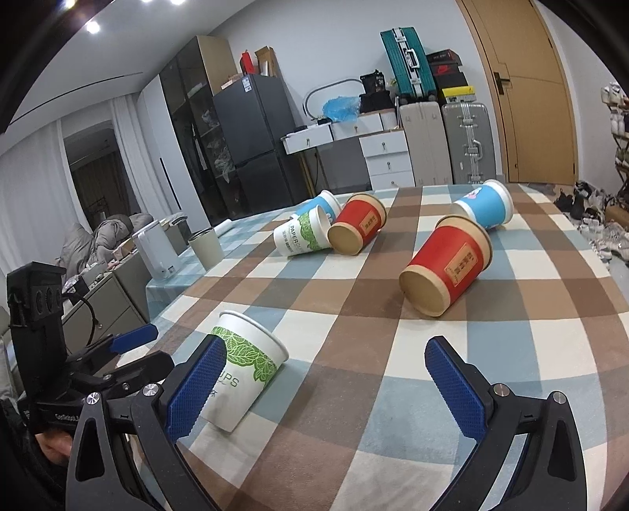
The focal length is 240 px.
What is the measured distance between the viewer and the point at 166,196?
298.8 centimetres

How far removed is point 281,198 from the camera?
205.9 centimetres

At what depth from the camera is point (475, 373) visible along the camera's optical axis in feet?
0.242

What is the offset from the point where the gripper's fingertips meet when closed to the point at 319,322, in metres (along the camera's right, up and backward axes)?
(-0.007, -0.019, -0.132)

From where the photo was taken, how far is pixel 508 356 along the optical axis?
0.489ft

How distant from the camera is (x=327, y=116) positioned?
5.253ft

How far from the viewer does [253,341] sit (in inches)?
6.84

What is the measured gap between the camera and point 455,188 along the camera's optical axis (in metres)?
0.521

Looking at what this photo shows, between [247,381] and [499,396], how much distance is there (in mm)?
165

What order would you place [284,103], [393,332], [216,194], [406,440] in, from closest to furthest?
[406,440] < [393,332] < [284,103] < [216,194]

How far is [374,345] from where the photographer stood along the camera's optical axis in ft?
0.697

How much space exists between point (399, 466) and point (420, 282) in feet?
0.497

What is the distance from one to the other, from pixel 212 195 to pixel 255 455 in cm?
308.3

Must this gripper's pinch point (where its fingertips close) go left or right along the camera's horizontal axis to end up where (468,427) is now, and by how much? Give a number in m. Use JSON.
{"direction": "right", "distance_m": 0.049}

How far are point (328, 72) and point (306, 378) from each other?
8.803ft

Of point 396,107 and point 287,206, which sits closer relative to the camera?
point 396,107

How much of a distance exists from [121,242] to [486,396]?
2.146m

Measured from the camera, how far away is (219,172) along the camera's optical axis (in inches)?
94.05

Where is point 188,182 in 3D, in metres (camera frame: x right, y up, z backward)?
(-1.851, 1.196, -2.729)

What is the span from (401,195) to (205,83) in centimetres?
273.2

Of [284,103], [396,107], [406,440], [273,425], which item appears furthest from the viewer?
[284,103]

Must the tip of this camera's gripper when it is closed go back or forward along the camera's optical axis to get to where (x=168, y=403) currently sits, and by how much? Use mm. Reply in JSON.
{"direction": "back", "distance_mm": 71}

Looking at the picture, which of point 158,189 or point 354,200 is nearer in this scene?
point 354,200

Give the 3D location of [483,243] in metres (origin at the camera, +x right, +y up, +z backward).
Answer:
(0.156, 0.027, -0.201)

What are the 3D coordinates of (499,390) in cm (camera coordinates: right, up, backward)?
(6.2, -4.2, -6.1)

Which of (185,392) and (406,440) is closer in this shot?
(185,392)

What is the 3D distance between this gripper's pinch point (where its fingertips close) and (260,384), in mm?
89
